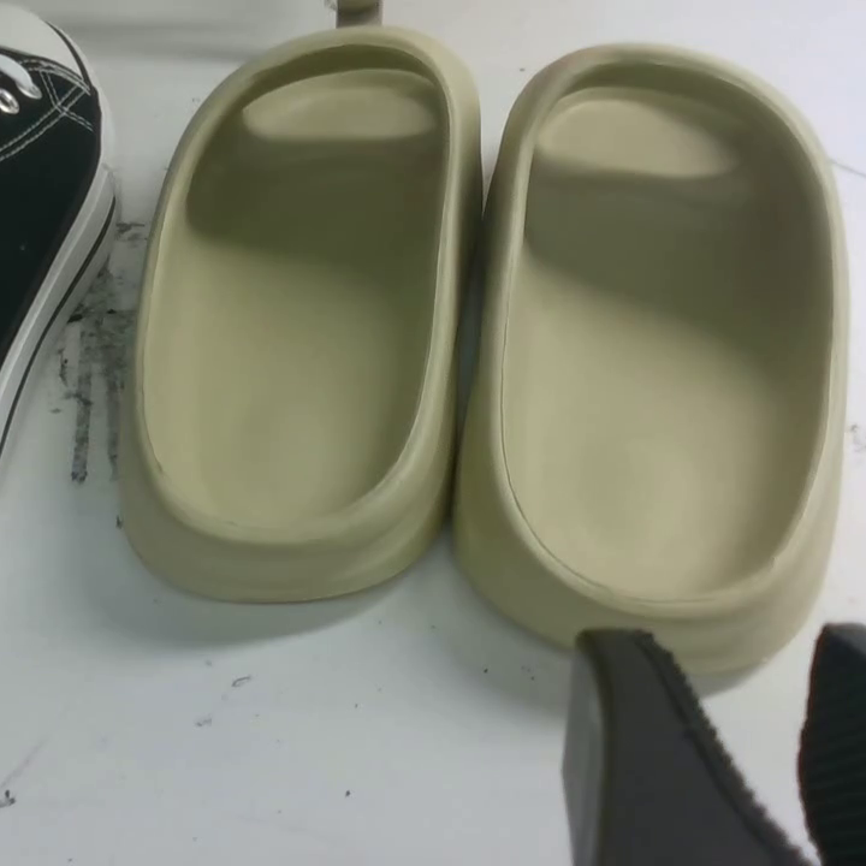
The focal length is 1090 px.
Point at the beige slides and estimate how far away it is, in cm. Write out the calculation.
Location: (496, 327)
Edges: (481, 344), (844, 389)
Size in pixels = sqrt((844 - 481)**2 + (389 - 344)**2) = 366 px
Physical size ~ 9.9 cm
Distance from the camera = focal length * physical size / size in pixels = 1090 * 9.9 / 366 = 29.5 cm
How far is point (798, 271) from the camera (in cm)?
32.8
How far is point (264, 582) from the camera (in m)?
0.309
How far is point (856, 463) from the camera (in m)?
0.329
